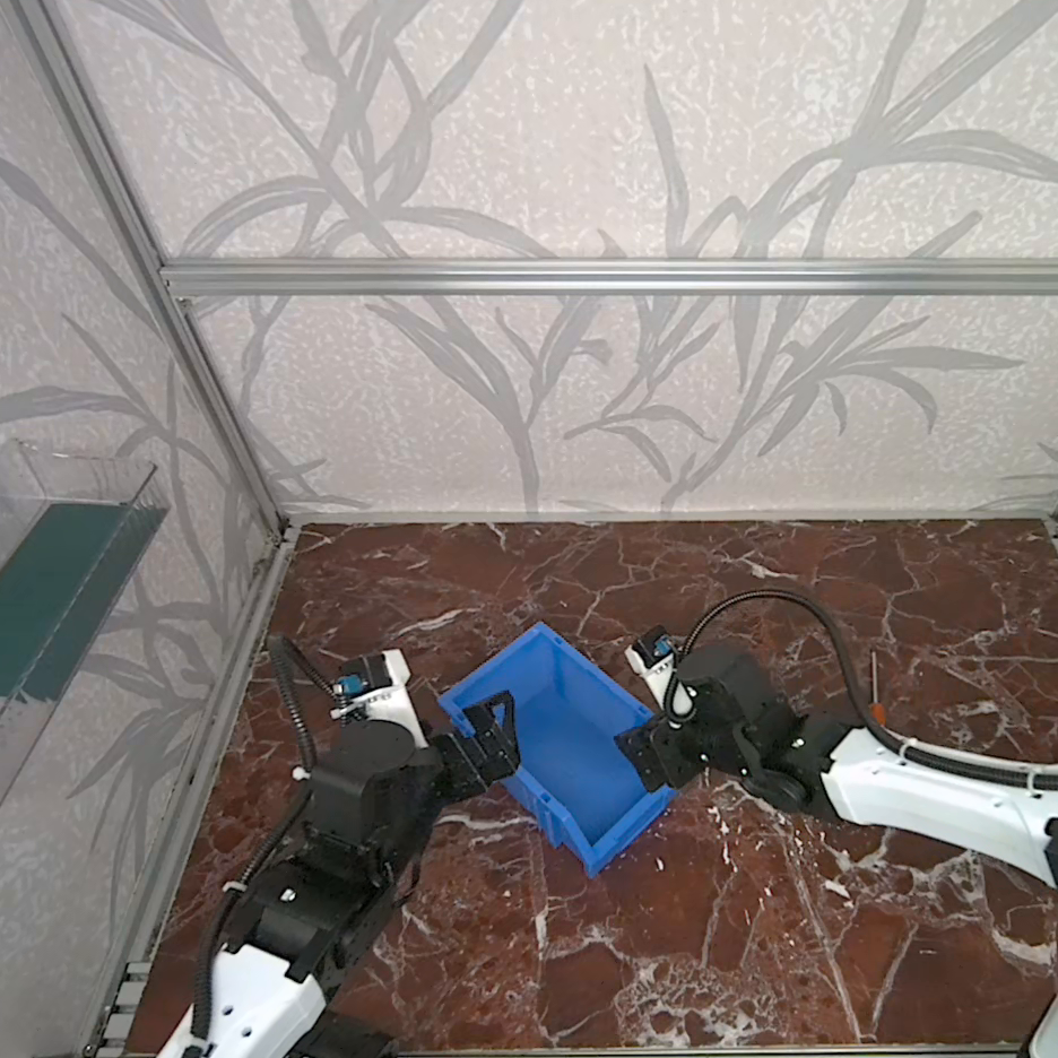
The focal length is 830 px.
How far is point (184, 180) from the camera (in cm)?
89.0
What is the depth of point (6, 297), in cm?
75.7
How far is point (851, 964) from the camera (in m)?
0.840
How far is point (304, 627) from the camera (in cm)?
111.8
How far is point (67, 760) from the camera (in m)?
0.840
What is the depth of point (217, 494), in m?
1.136
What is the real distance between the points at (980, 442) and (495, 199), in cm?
73.5
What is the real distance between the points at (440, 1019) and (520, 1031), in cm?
7.9
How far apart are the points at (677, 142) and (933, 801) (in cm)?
70.6
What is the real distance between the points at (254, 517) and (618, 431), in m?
0.556
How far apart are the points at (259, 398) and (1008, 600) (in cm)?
104.9
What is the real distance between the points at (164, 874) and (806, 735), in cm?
74.0
